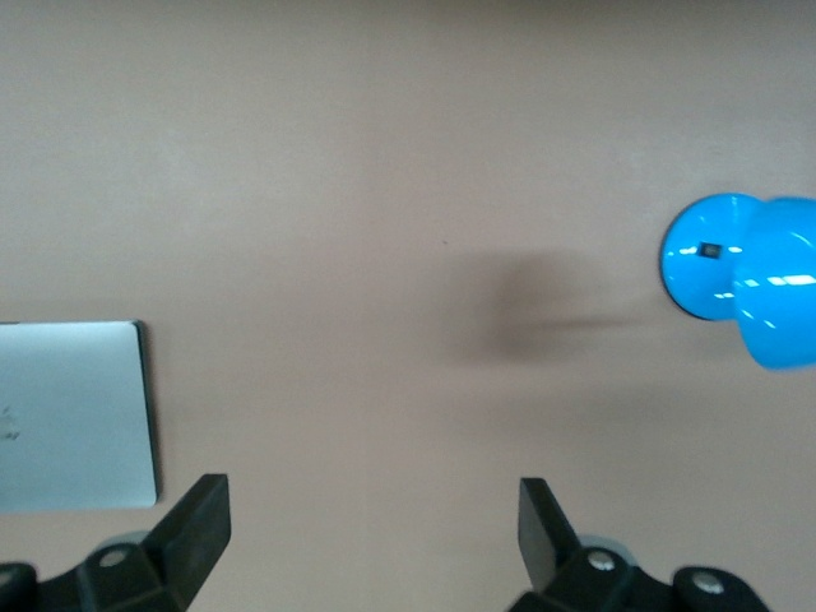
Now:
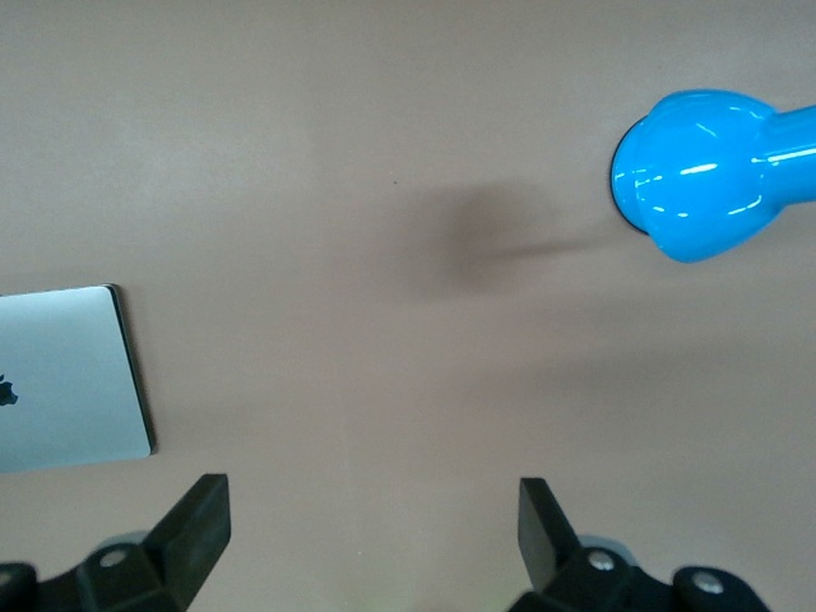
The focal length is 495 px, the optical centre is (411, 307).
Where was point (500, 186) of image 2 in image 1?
[550, 256]
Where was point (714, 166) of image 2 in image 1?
[811, 279]
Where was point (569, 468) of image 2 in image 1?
hidden
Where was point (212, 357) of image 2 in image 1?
[233, 405]
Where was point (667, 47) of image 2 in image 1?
[725, 134]
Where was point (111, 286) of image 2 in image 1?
[137, 322]
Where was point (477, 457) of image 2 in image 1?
[500, 530]
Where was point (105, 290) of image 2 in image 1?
[130, 327]
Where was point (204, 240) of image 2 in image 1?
[240, 283]
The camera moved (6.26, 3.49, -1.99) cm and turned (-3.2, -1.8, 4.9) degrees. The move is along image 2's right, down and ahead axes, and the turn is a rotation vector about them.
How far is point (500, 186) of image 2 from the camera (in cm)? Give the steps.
In image 1: (550, 256)
Lens distortion: small
With the camera's turn undone = (550, 256) rotated by (3.2, 1.8, -4.9) degrees = (562, 215)
Shift in x = 562 - 500 = 62 px
Pixels from centre = 562 - 411 = 151 px
Depth = (focal length * move right - pixels from centre * move ahead) / shift = (495 * 6.26 - 151 * (-1.99)) / 62 = (3098.7 - (-300.49)) / 62 = 3399.19 / 62 = 54.8 cm
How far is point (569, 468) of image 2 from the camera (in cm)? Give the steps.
In image 1: hidden, so can't triangulate
Depth by eye: about 61.6 cm
